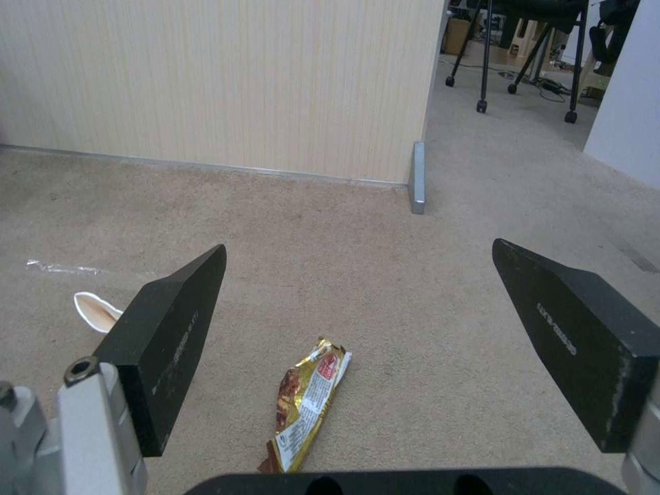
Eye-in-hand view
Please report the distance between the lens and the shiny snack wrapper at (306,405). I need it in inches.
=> 18.4in, roughly.
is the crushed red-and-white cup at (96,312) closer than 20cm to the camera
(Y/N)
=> N
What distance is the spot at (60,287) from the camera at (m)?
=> That's 0.615m.
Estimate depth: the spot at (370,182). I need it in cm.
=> Close to 104.9cm.
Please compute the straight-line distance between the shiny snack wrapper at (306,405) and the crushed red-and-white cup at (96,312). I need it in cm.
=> Straight line: 31.1cm.
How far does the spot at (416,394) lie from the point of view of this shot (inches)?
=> About 20.6in.
